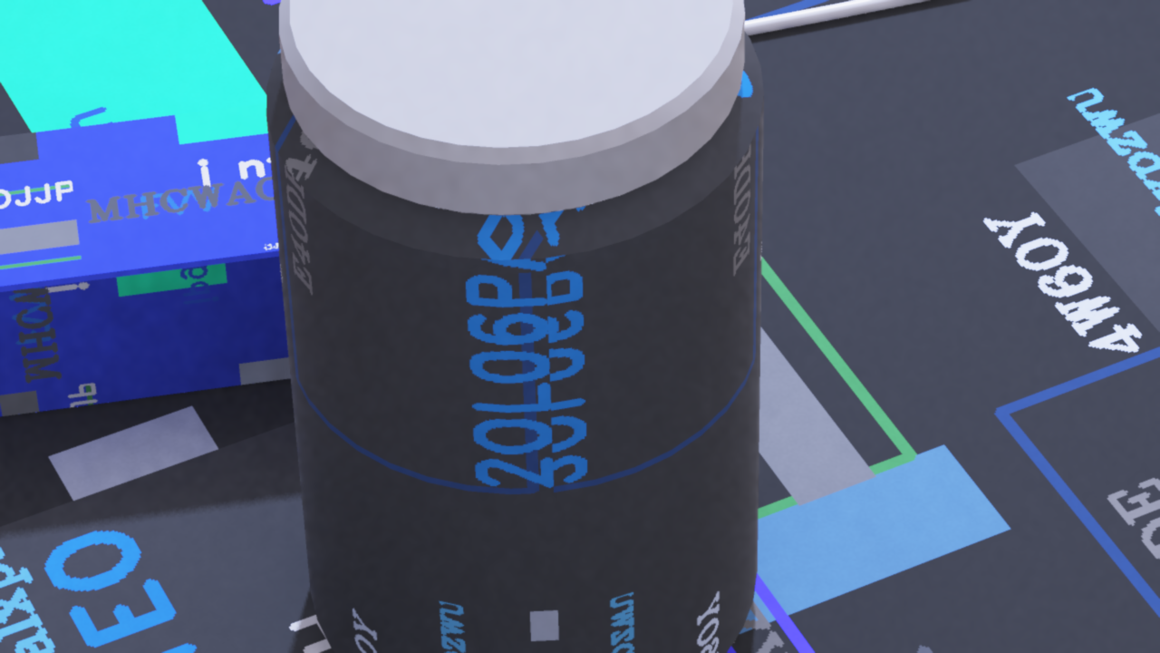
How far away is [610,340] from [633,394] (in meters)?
0.015

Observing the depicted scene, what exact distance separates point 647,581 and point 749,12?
0.710 ft

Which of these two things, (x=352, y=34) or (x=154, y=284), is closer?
(x=352, y=34)

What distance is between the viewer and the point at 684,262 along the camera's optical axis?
71.7 cm

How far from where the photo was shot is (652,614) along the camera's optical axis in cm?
77.1

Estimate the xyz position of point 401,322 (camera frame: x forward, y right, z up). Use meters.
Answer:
(0.717, -0.030, 0.001)

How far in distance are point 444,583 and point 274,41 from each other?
21.6 centimetres

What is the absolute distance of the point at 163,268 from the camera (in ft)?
2.743

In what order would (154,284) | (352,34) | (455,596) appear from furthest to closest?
(154,284), (455,596), (352,34)

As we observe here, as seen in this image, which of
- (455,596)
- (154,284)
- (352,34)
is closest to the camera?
(352,34)

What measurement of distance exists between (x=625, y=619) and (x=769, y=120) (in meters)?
0.182

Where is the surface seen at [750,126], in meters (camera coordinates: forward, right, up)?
(0.723, 0.029, 0.034)

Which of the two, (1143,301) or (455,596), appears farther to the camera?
(1143,301)

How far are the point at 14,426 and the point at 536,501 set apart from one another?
156 millimetres

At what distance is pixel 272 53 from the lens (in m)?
0.938

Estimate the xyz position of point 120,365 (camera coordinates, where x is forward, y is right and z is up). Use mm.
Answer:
(852, -93, -8)

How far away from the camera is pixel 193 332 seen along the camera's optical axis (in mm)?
849

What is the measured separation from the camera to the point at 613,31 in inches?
28.03

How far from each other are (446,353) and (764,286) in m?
0.174

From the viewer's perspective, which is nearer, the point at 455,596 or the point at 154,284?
the point at 455,596

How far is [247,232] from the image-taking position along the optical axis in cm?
84.3

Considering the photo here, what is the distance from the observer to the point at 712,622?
31.00 inches

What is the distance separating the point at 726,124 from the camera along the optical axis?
2.357 ft
